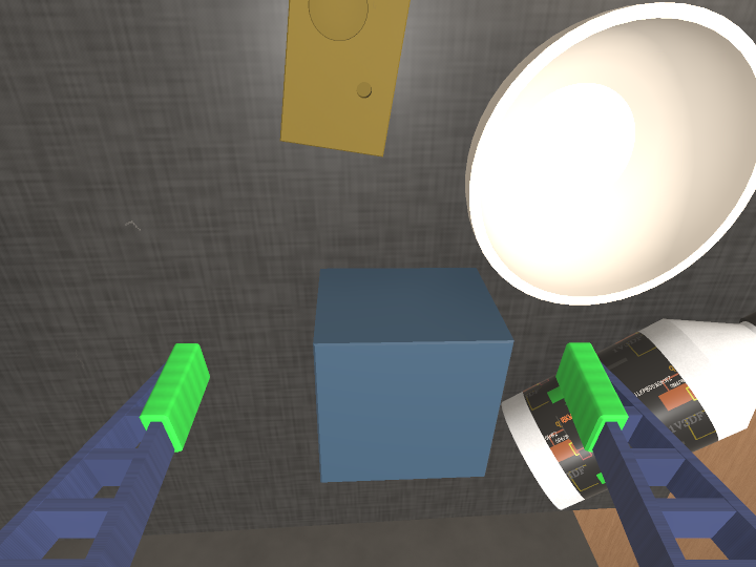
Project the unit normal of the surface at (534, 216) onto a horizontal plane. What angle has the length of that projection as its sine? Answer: About 38 deg
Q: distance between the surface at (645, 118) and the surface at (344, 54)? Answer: About 0.139 metres
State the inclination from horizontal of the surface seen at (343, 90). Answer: About 0 deg
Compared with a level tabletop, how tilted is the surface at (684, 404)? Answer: About 36 deg
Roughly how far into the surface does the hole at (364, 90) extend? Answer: About 0.005 metres
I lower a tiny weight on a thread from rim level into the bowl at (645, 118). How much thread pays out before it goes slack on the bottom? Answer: About 0.043 metres
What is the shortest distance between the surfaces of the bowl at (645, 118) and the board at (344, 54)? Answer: About 0.037 metres
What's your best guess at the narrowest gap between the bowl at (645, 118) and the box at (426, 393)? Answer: About 0.015 metres
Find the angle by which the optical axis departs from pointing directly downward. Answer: About 30 deg
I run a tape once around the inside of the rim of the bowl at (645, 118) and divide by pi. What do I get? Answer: About 0.110 metres
